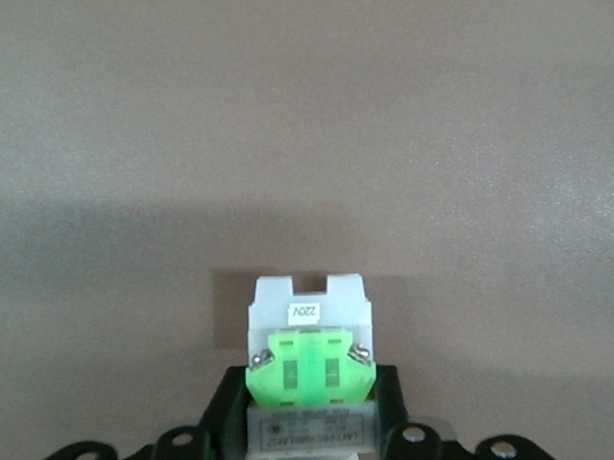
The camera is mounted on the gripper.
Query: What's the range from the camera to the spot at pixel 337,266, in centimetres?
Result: 18.4cm
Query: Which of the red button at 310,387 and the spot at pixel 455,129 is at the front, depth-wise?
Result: The red button at 310,387
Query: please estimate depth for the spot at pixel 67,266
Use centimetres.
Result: 19.0cm
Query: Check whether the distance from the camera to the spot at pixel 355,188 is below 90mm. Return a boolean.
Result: False
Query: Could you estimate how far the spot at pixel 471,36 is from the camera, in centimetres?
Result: 17.9cm
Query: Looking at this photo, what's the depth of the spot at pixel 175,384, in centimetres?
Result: 18.9cm
